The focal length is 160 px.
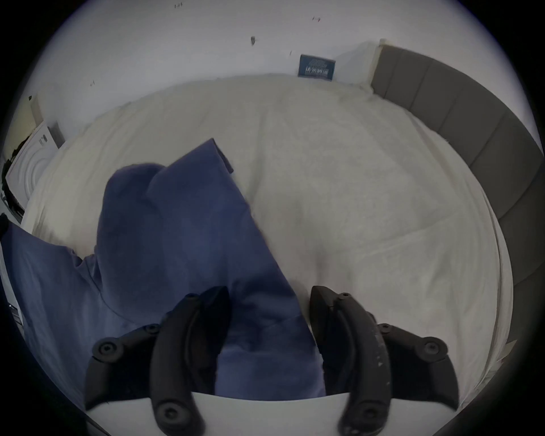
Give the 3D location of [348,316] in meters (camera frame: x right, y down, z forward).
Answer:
(0.037, 0.048, 0.064)

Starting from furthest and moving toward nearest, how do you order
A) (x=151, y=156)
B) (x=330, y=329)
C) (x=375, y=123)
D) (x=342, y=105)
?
(x=342, y=105)
(x=375, y=123)
(x=151, y=156)
(x=330, y=329)

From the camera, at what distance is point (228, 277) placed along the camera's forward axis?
0.111m

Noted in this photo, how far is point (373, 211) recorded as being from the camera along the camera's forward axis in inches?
5.61

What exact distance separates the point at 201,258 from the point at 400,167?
0.900 feet

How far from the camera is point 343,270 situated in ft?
0.377

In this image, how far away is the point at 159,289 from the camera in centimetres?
10.1

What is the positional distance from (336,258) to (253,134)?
7.08 inches

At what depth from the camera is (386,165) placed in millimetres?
181

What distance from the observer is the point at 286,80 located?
0.426 m

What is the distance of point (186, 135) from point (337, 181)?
0.217m

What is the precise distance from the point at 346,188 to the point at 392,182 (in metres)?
0.079

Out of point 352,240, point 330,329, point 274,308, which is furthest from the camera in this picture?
point 352,240

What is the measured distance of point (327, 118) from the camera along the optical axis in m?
0.238

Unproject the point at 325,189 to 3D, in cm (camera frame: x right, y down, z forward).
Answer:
(5.2, -2.9, 15.3)

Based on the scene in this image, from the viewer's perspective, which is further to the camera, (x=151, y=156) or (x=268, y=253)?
(x=151, y=156)

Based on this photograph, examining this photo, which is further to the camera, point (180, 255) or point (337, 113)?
point (337, 113)

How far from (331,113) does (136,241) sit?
0.359 metres

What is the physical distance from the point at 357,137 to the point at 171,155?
0.274 meters

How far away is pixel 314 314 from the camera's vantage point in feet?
0.313

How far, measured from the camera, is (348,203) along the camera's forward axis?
146 mm

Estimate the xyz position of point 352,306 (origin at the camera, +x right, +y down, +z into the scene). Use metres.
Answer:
(0.042, 0.047, 0.070)
